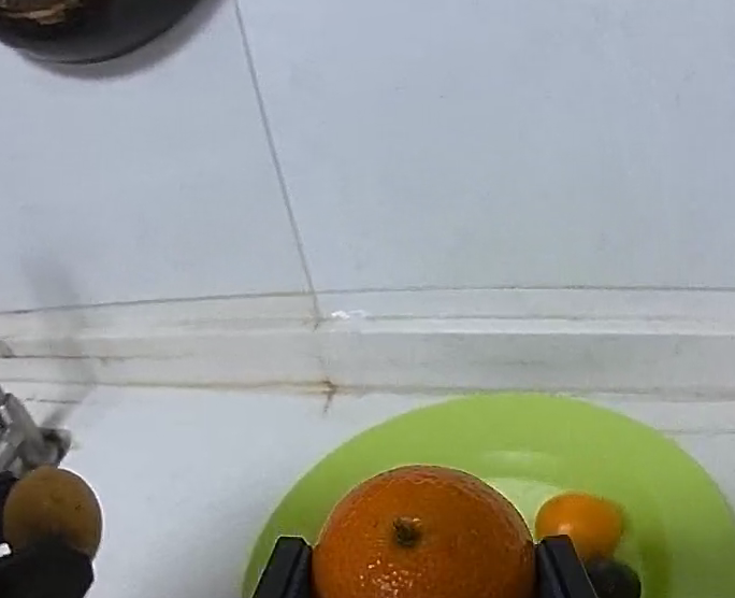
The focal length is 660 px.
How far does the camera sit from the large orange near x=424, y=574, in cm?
9.8 cm
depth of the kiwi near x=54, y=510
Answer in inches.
5.4 in
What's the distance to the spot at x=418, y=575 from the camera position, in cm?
9.8 cm
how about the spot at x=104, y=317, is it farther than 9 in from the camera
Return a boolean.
True
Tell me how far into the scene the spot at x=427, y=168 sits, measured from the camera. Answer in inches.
13.3 in
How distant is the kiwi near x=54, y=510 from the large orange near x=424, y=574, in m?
0.091 m
